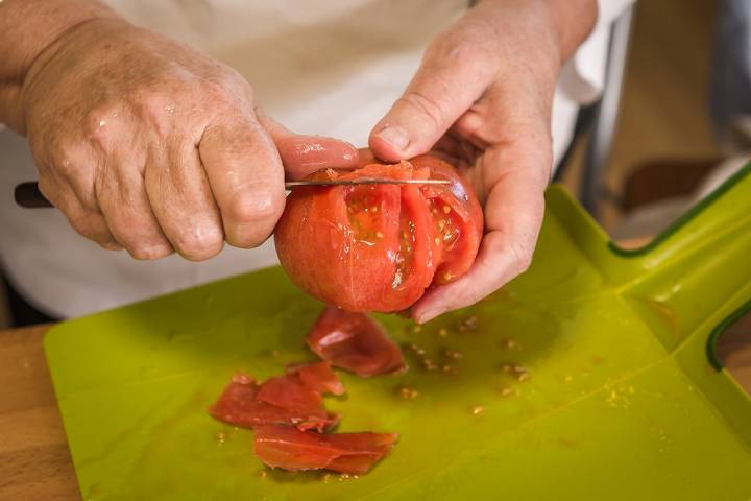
[request] Which is the far one, the surface at <198, 15> or the red tomato at pixel <381, 235>?
[reply] surface at <198, 15>
[request] How far is the paring knife at pixel <39, 199> from where the picture was taken (mm)? No need to be exact.
[reply] 607
[request] I want to know how far the surface at <44, 428> is from the camera. Use mm. No need to be exact.
[reply] 626
[request] From where this photo was taken, how far away is the surface at <663, 394> (mm)? No need to be exact.
[reply] 627
[request] Report the depth value at the surface at <7, 78>. Use mm. No need to be exact.
[reply] 623
